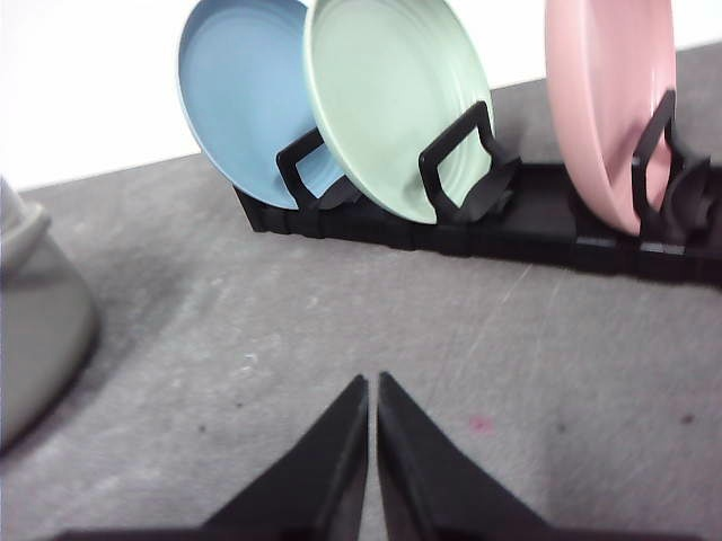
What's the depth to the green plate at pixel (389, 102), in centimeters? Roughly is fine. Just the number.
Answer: 40
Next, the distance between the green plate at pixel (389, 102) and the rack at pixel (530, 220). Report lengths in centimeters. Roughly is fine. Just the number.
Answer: 14
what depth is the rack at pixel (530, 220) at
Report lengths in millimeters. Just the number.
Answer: 384
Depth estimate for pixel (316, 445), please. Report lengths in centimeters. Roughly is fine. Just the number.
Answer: 9
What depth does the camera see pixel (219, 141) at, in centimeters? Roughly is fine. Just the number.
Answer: 43
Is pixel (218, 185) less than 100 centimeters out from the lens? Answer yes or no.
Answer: Yes
